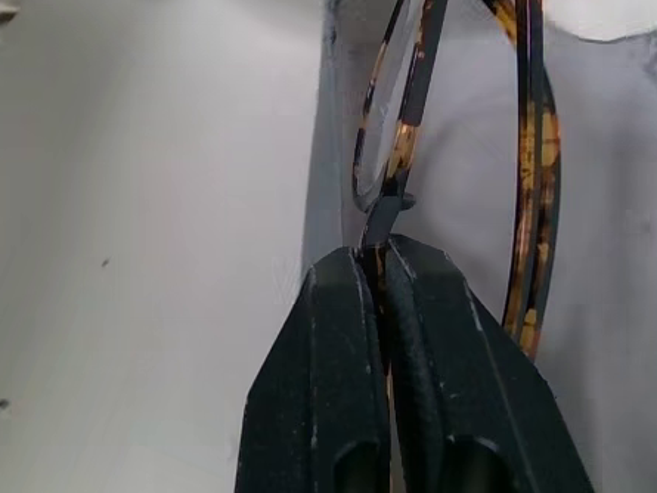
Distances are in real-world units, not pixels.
Question: Distance between point (524, 312) and point (143, 453) please
Answer: ~8.9 centimeters

Question: Estimate the distance that separates point (594, 288) and point (98, 375).
Answer: ~11.8 centimeters

Question: For this image, determine the depth of point (98, 375).
Answer: ~14.1 centimeters

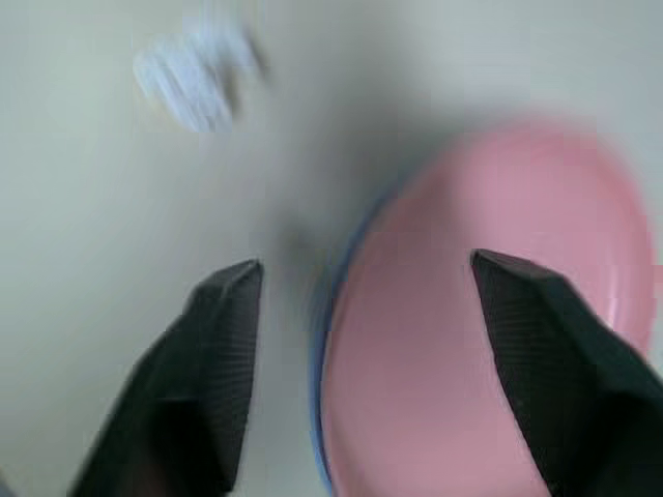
Question: Distance between point (260, 107) and point (263, 182) please
Answer: ~2.8 centimeters

Question: Estimate the distance that separates point (601, 299) and point (221, 244).
Answer: ~18.9 centimeters

Question: For this image, determine the depth of point (193, 69).
Answer: ~14.2 centimeters

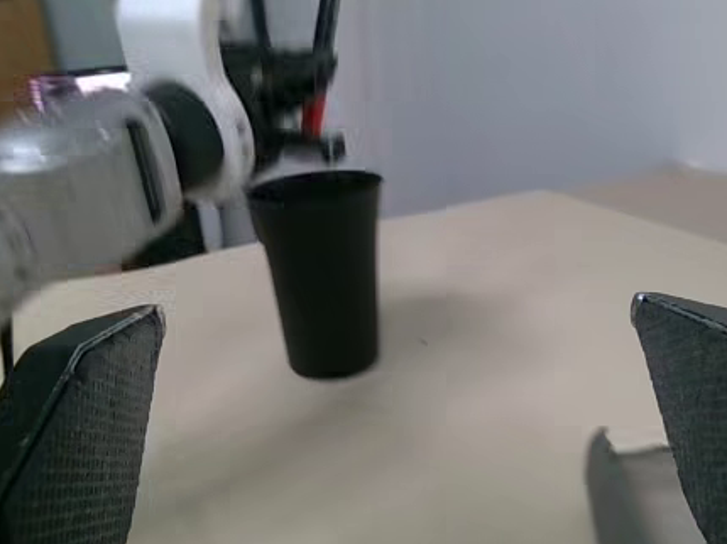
Question: Distance between point (229, 504) and point (372, 428) please
Answer: ~8.5 centimeters

Question: Estimate the distance that separates point (584, 497) and point (271, 53).
Answer: ~23.7 centimeters

Question: For this image, determine the depth of point (196, 124).
Answer: ~26.7 centimeters

